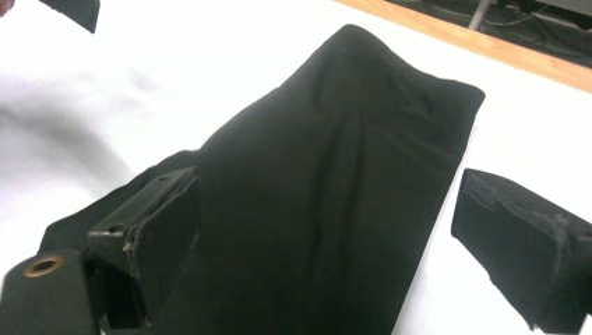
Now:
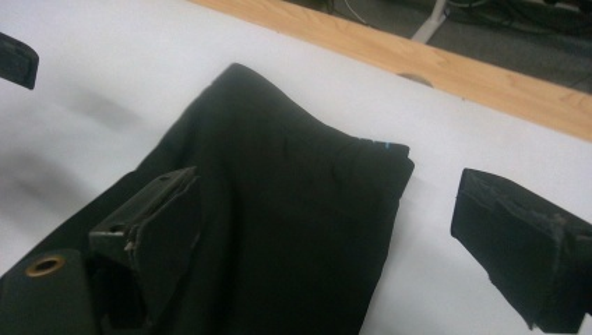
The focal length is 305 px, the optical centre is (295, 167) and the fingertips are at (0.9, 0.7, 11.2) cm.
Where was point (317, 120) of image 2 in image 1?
[412, 65]
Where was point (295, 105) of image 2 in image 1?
[396, 53]
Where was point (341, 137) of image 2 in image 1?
[431, 77]
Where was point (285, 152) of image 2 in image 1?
[390, 83]
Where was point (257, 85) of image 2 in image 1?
[367, 38]
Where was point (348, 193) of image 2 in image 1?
[437, 111]
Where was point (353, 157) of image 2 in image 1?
[441, 90]
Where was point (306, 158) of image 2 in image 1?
[406, 88]
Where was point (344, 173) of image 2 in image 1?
[433, 99]
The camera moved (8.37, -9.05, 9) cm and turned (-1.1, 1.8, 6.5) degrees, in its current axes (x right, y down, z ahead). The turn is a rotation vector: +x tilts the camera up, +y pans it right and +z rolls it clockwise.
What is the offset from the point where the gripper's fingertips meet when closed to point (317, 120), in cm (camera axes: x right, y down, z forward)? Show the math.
Match in image 1: (412, 65)
Lens distortion: small
Corrected for the turn = (412, 65) rotated by (1.1, -1.8, -6.5) degrees = (389, 48)
Shift in x = 389 − 317 = 72 px
Pixels from centre = 389 − 295 = 94 px
Depth = (focal length × move right − pixels from centre × move ahead) / shift = (305 × 8.37 − 94 × 9) / 72 = (2552.85 − 846) / 72 = 1706.85 / 72 = 23.7 cm
Right of the camera = (x − centre x) × depth / focal length = (317 − 295) × 23.7 / 305 = 1.7 cm
Down from the camera = (y − centre y) × depth / focal length = (120 − 167) × 23.7 / 305 = -3.7 cm
Offset = (right, down, depth) − fingertips = (1.7, -3.7, 23.7) − (0.9, 0.7, 11.2) = (0.8, -4.4, 12.5) cm
Between the fingers? no
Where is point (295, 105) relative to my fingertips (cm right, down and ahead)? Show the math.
Match in image 1: (396, 53)
Lens distortion: small
Corrected for the turn = (396, 53) rotated by (1.1, -1.8, -6.5) degrees = (372, 37)
Shift in x = 372 − 295 = 77 px
Pixels from centre = 372 − 295 = 77 px
Depth = (focal length × move right − pixels from centre × move ahead) / shift = (305 × 8.37 − 77 × 9) / 77 = (2552.85 − 693) / 77 = 1859.85 / 77 = 24.2 cm
Right of the camera = (x − centre x) × depth / focal length = (295 − 295) × 24.2 / 305 = 0.0 cm
Down from the camera = (y − centre y) × depth / focal length = (105 − 167) × 24.2 / 305 = -4.9 cm
Offset = (right, down, depth) − fingertips = (0.0, -4.9, 24.2) − (0.9, 0.7, 11.2) = (-0.9, -5.6, 13.0) cm
Between the fingers? no
